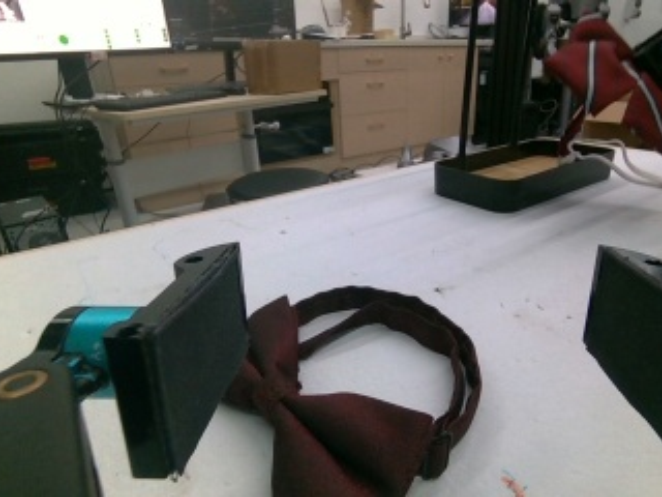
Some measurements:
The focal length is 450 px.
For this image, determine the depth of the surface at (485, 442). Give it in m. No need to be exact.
0.16 m.
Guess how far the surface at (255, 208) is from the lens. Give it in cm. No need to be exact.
44 cm.
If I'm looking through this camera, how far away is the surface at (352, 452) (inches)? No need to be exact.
6 in.
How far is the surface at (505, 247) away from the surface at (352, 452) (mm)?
226 mm.
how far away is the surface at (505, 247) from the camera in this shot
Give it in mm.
320 mm.
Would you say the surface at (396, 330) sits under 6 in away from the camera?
No.
